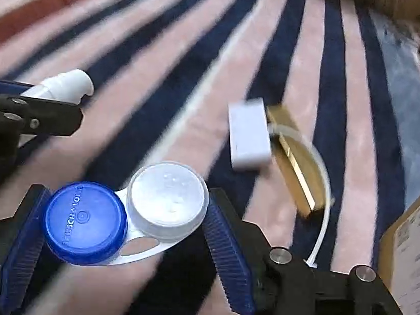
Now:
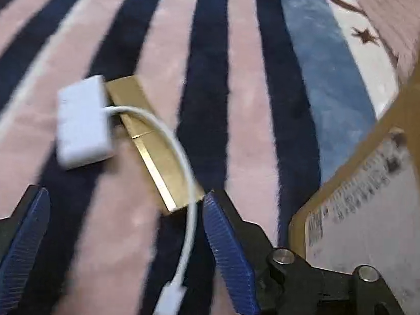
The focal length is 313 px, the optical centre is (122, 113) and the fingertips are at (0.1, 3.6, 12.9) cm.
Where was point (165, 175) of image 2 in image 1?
[309, 184]
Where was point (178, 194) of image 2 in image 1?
[317, 199]
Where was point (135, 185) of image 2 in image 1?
[282, 189]
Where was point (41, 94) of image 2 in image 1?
[208, 109]
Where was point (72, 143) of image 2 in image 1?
[241, 149]
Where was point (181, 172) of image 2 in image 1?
[320, 183]
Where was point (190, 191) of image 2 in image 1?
[327, 198]
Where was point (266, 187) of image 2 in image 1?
[368, 210]
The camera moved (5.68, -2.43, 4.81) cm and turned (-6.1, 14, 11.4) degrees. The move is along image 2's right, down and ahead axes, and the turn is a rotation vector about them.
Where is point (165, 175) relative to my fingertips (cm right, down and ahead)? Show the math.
Match in image 1: (309, 184)
Lens distortion: too large to triangulate
Estimated depth ≈ 14.5 cm
Right of the camera = (x - centre x) × depth / focal length = (165 - 122) × 14.5 / 313 = 2.0 cm
Down from the camera = (y - centre y) × depth / focal length = (175 - 113) × 14.5 / 313 = 2.9 cm
From the fingertips = (right, down, depth) - fingertips = (2.0, 2.9, 14.5) - (0.1, 3.6, 12.9) = (1.9, -0.7, 1.6) cm
Would closing now pinch that exact spot? no
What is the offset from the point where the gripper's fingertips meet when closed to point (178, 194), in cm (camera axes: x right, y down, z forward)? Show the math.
Match in image 1: (317, 199)
Lens distortion: too large to triangulate
Estimated depth ≈ 13.9 cm
Right of the camera = (x - centre x) × depth / focal length = (178 - 122) × 13.9 / 313 = 2.5 cm
Down from the camera = (y - centre y) × depth / focal length = (194 - 113) × 13.9 / 313 = 3.6 cm
From the fingertips = (right, down, depth) - fingertips = (2.5, 3.6, 13.9) - (0.1, 3.6, 12.9) = (2.4, 0.0, 1.0) cm
Would closing now pinch that exact spot? maybe
